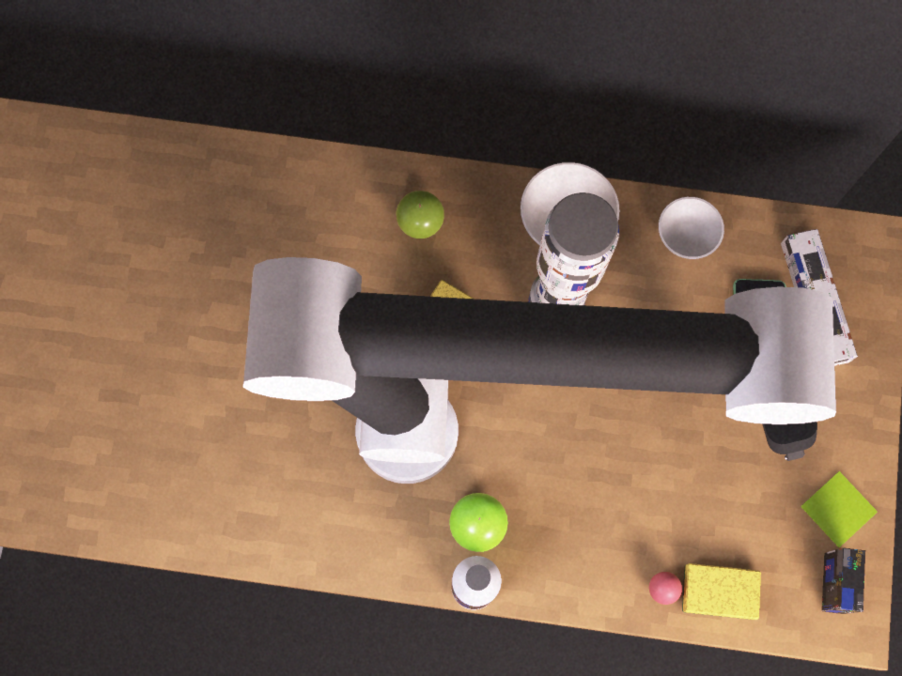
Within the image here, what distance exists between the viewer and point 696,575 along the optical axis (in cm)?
167.5

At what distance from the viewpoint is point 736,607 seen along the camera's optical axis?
1.665m

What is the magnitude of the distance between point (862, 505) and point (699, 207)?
0.469m

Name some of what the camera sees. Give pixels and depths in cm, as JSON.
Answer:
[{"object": "tile", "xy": [839, 509], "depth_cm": 172.0}, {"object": "box", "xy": [844, 581], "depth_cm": 161.7}]

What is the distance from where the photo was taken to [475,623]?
2567 millimetres

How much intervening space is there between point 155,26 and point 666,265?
0.868m

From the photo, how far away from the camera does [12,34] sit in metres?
2.064

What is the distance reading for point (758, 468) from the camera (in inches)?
68.33

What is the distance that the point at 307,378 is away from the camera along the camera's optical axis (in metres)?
1.158

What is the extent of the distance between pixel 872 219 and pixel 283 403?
880 mm

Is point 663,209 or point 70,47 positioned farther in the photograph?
point 70,47

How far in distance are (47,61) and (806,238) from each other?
128.0 cm

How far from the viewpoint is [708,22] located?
1727 millimetres

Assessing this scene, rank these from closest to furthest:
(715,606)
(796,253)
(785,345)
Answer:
(785,345) < (715,606) < (796,253)

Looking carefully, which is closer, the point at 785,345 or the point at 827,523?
the point at 785,345

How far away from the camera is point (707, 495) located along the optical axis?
67.95 inches

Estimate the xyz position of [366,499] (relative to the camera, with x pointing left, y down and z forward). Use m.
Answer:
(0.114, 0.219, 1.720)

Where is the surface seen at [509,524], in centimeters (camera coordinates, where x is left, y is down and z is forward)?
(-7.9, 25.2, 171.3)
